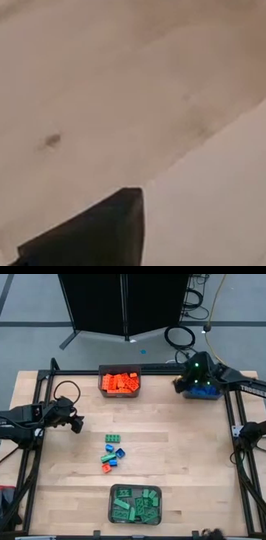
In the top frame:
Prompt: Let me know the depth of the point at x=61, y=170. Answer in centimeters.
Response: Approximately 20.5 centimeters.

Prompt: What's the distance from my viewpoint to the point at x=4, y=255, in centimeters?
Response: It's about 19.5 centimeters away.

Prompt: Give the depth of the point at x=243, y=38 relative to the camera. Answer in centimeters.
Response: That's 22.1 centimeters.

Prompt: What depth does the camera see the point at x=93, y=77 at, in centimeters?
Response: The camera is 21.7 centimeters from the point at x=93, y=77.

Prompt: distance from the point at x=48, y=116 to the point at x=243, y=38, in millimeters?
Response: Roughly 86 millimeters in a straight line.

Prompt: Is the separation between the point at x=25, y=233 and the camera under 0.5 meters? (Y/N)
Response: Y

